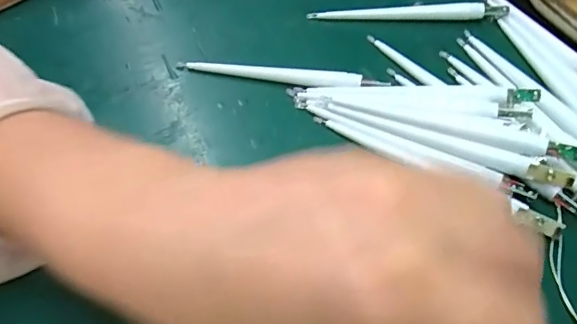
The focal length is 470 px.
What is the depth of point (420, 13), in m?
0.343
